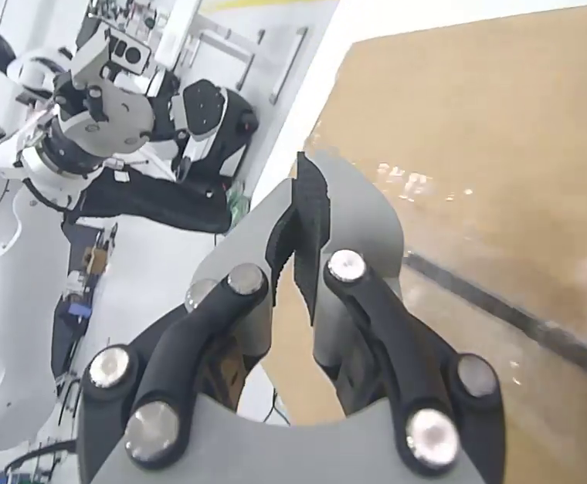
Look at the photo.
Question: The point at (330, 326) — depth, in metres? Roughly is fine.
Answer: about 0.09 m

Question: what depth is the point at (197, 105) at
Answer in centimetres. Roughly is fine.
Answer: about 34 cm

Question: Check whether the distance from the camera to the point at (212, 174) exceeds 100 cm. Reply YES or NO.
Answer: YES

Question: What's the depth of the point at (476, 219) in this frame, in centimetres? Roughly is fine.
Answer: about 14 cm

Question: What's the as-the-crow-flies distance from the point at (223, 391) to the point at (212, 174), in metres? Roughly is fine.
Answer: about 2.13 m

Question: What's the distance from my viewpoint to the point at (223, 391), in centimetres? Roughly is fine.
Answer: about 9 cm

